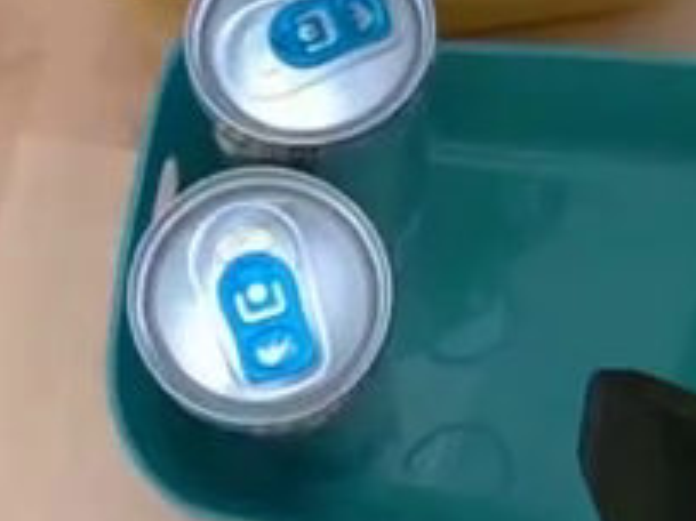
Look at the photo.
(1) camera to the spot at (x=632, y=166) longer than camera to the spot at (x=221, y=447)? Write 1 for yes and 0 for no.
Solution: 1
(2) Is it more than 6.4 inches from the camera to the spot at (x=598, y=53)? Write 1 for yes and 0 for no.
Solution: 1
(3) Quick one: depth of the spot at (x=543, y=49)? Report lengths in inches. Leave out the unit.
Solution: 13.1
(4) How far back from the lens is the spot at (x=348, y=35)? Report lengths in inches. Leave out the unit.
Solution: 9.5
